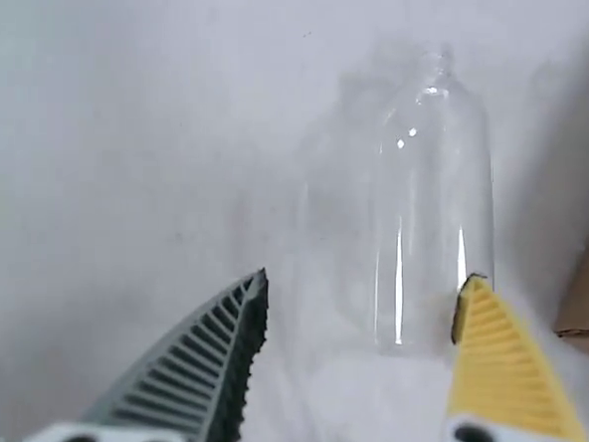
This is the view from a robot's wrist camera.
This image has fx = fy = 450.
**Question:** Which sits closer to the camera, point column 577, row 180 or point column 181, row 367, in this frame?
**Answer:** Point column 181, row 367.

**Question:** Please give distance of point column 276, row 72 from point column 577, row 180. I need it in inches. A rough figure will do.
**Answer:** 5 inches.

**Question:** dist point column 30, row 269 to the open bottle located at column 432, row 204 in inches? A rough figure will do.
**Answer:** 6 inches.

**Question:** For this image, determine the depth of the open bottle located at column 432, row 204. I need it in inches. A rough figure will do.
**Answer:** 7 inches.

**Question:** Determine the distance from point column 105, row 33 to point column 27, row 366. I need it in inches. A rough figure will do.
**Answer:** 5 inches.

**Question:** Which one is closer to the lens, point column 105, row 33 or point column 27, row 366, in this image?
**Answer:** Point column 27, row 366.

